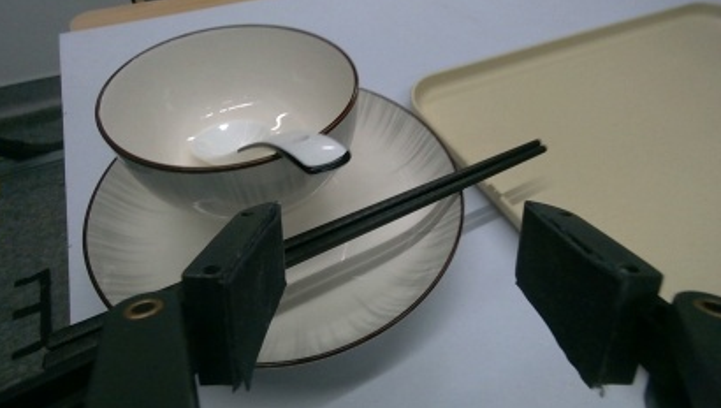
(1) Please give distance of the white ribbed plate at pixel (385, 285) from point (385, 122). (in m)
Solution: 0.108 metres
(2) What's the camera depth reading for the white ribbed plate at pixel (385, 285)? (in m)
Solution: 0.180 metres
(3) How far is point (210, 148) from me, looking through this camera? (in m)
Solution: 0.206 metres
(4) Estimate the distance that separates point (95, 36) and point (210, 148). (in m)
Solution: 0.237 metres
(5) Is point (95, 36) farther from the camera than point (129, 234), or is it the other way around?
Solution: point (95, 36)
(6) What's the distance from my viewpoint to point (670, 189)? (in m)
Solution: 0.235 metres
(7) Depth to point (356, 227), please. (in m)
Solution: 0.162 metres
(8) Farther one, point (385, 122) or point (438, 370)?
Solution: point (385, 122)
